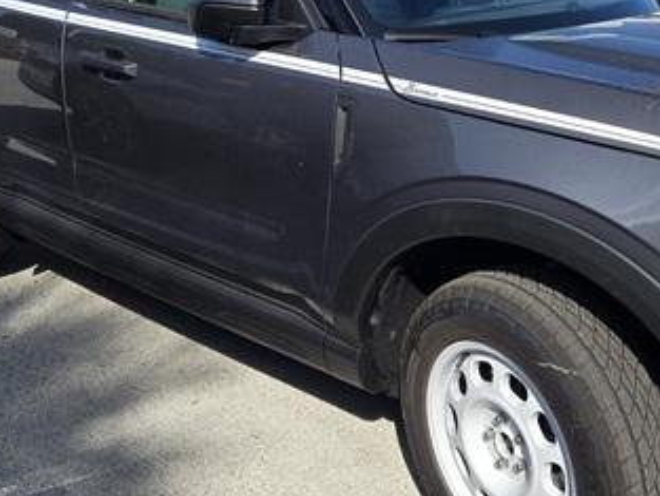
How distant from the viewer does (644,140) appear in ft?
6.76

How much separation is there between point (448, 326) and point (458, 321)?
1.7 inches

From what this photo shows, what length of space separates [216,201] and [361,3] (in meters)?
0.77

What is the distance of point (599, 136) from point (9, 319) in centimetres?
289

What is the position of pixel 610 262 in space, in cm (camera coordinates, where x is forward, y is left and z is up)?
(210, -61, -3)

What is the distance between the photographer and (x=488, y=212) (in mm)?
2302

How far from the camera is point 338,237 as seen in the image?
271 cm

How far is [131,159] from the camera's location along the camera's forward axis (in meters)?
3.33

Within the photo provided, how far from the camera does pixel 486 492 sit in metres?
2.67

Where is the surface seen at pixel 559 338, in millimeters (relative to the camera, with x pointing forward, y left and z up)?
(2262, -534, -212)

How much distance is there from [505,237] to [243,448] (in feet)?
4.56

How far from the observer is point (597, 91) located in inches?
86.2

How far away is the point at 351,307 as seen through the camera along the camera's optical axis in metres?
2.76

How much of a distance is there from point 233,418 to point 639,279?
5.86 ft

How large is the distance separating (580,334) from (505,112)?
55 centimetres

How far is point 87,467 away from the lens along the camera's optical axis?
10.6 ft

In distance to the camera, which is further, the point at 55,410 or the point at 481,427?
the point at 55,410

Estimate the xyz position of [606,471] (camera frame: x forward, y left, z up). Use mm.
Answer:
(2224, -628, -509)

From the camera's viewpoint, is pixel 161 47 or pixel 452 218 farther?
pixel 161 47

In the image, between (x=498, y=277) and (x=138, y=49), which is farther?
(x=138, y=49)

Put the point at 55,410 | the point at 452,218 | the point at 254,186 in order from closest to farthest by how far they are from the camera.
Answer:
the point at 452,218, the point at 254,186, the point at 55,410

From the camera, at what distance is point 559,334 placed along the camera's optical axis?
2265mm

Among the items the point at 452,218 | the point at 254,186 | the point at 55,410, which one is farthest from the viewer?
the point at 55,410
